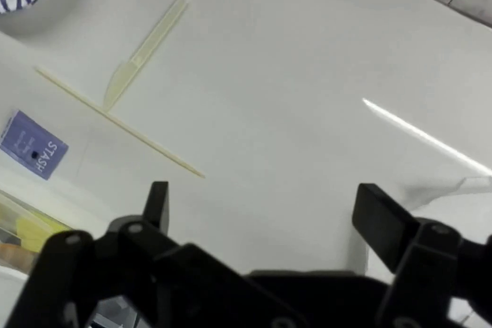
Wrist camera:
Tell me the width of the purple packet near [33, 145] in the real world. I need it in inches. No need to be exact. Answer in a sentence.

The purple packet near [33, 145] is approximately 3in in width.

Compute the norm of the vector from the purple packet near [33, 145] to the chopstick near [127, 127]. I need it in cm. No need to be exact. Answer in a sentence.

Taking depth into account, the purple packet near [33, 145] and the chopstick near [127, 127] are 13cm apart.

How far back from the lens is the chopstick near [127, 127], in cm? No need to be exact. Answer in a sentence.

The range from the camera to the chopstick near [127, 127] is 39cm.

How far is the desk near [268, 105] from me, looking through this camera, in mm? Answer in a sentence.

The desk near [268, 105] sits 345mm from the camera.

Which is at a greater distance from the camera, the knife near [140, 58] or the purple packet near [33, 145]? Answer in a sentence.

Depth comparison of the knife near [140, 58] and the purple packet near [33, 145]: the farther is the purple packet.

